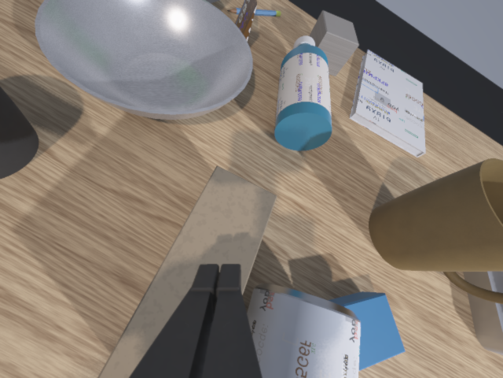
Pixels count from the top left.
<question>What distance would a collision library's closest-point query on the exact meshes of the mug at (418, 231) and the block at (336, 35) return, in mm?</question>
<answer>218 mm</answer>
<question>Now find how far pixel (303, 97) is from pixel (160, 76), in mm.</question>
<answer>160 mm</answer>
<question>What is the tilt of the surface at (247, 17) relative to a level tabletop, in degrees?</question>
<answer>79 deg</answer>
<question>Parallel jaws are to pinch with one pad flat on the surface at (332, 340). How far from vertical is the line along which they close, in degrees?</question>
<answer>1 deg</answer>
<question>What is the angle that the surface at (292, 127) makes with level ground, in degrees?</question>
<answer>90 deg</answer>
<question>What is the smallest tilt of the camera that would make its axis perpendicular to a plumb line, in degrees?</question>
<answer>61 deg</answer>
